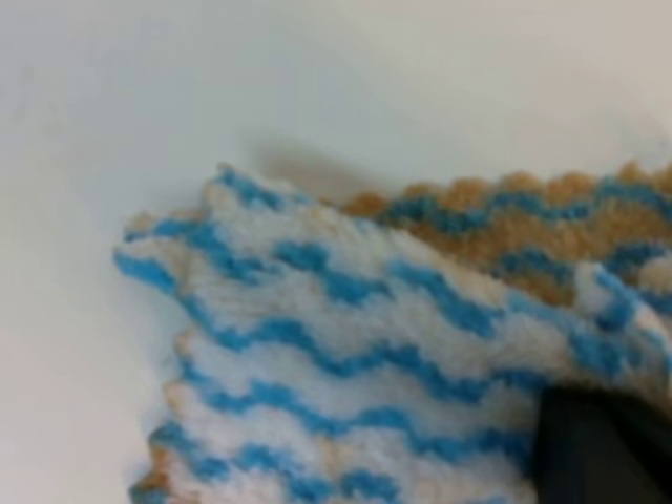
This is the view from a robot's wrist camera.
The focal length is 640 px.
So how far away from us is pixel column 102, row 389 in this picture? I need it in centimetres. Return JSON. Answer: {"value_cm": 14.4}
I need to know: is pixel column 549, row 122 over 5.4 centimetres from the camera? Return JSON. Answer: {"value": true}
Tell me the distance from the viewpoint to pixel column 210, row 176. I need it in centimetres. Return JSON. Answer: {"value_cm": 14.3}
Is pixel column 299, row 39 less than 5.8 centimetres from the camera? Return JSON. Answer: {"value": false}
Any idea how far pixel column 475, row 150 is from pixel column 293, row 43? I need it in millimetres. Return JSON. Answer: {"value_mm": 47}
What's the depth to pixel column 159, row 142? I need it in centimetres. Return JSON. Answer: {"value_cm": 14.6}
